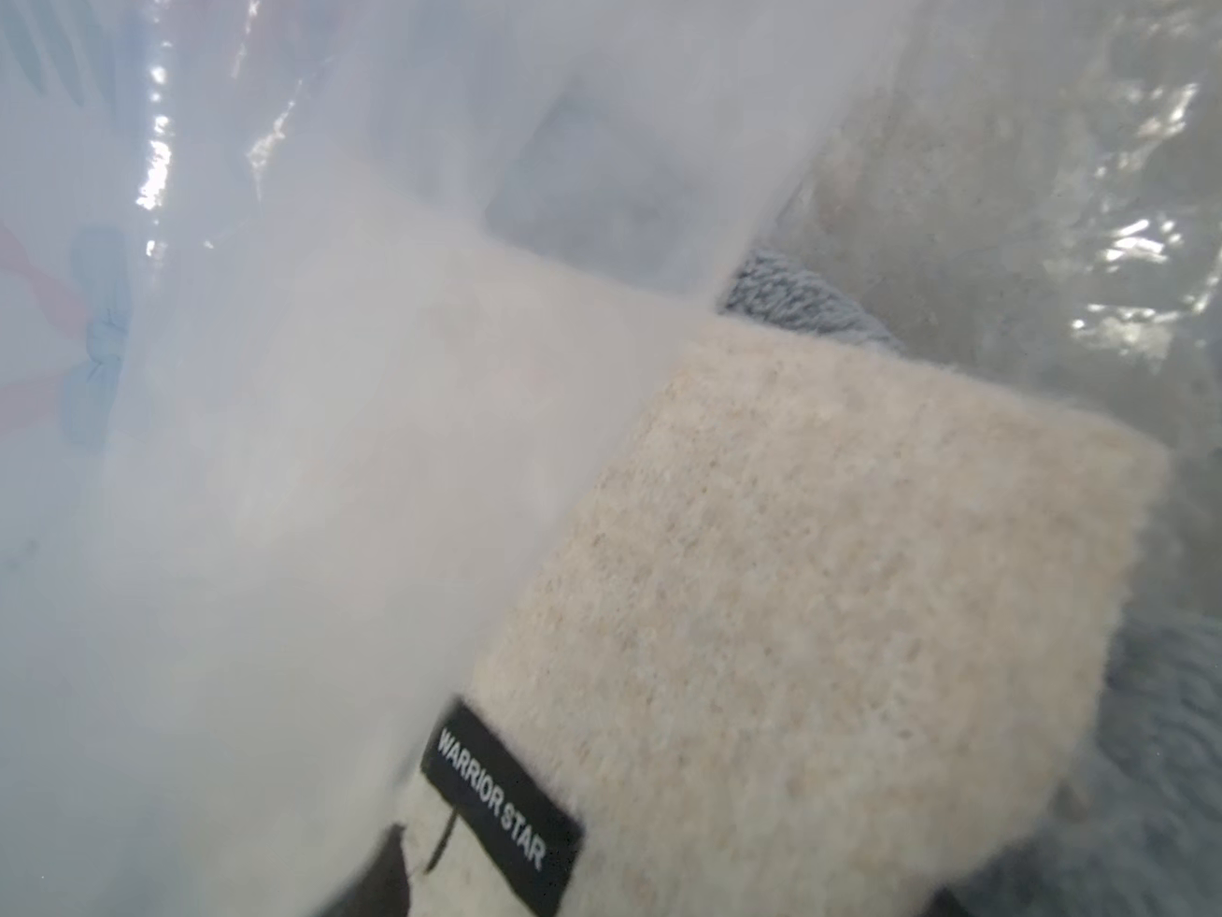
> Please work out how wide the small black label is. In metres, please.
approximately 0.015 m
